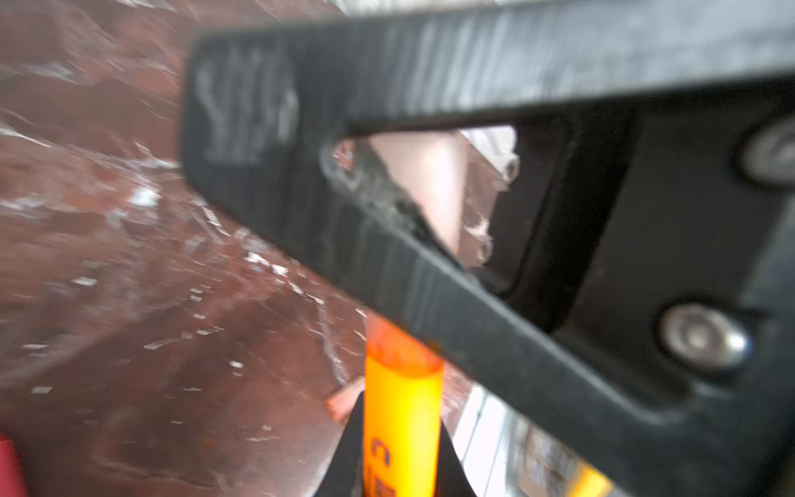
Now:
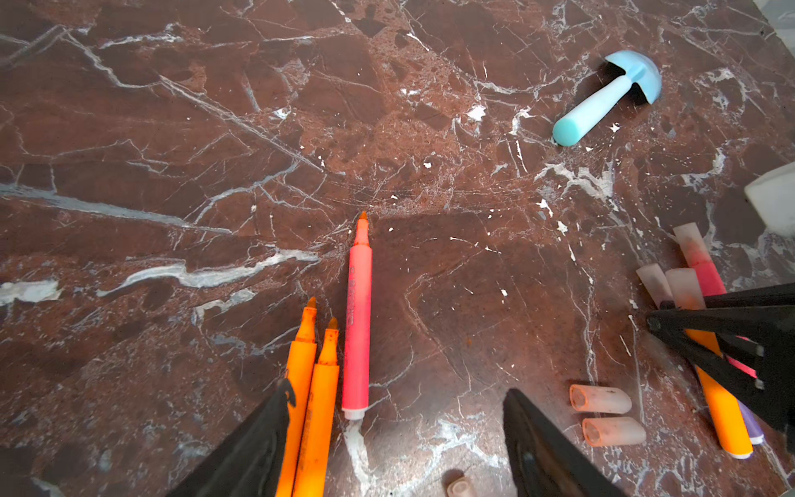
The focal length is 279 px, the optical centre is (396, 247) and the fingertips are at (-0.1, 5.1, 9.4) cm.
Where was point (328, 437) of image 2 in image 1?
out of view
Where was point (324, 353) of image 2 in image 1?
out of view
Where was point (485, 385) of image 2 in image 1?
[242, 470]
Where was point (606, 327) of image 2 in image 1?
[343, 332]
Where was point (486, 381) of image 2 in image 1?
[242, 465]
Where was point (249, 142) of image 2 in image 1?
out of view
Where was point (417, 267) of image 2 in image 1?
[106, 409]
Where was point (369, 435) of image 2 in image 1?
out of view
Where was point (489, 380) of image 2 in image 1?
[245, 461]
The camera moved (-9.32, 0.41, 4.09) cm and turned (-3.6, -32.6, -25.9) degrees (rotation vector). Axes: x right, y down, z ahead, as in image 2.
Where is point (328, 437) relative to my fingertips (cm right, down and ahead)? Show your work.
Same point in image 1: out of view, so can't triangulate
Estimated depth ≈ 15.8 cm
Right of the camera ≈ -3.9 cm
Down from the camera ≈ 10.1 cm
From the fingertips = (right, down, depth) - fingertips = (-3.9, 10.1, 15.8) - (-0.1, 5.1, 9.4) = (-3.8, 5.0, 6.4) cm
Would the fingertips close on that exact spot? no
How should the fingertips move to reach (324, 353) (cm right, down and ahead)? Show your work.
Same point in image 1: out of view, so can't triangulate
Estimated depth ≈ 16.9 cm
Right of the camera ≈ -4.3 cm
Down from the camera ≈ 6.0 cm
From the fingertips = (right, down, depth) - fingertips = (-4.3, 6.0, 16.9) - (-0.1, 5.1, 9.4) = (-4.2, 0.9, 7.5) cm
Would the fingertips close on that exact spot? no
